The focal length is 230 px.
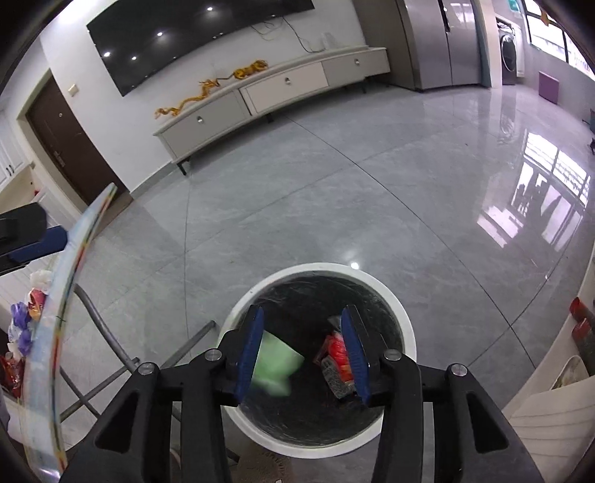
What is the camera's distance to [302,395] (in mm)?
349

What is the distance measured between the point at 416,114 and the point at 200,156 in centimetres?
153.2

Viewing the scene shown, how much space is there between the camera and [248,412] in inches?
8.85

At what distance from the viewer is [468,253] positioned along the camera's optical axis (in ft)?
1.640

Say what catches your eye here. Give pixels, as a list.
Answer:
- table (56, 315)

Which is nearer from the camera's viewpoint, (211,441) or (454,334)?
(211,441)

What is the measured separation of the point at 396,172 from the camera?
769mm

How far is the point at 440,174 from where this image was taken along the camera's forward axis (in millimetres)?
697

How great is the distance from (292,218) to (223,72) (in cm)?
140.3

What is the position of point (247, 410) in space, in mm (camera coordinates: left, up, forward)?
(67, -193, 227)

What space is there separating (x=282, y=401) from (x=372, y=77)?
2.236 m

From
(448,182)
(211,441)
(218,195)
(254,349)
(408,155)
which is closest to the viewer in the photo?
(211,441)

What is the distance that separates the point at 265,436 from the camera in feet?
0.624

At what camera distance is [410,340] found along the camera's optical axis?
0.212 metres

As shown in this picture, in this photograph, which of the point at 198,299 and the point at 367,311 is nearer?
the point at 367,311

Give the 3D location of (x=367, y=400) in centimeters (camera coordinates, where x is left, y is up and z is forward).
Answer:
(-2.2, -4.9, 6.3)

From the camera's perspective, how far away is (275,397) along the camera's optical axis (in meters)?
0.300

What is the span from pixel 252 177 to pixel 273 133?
51.2 centimetres
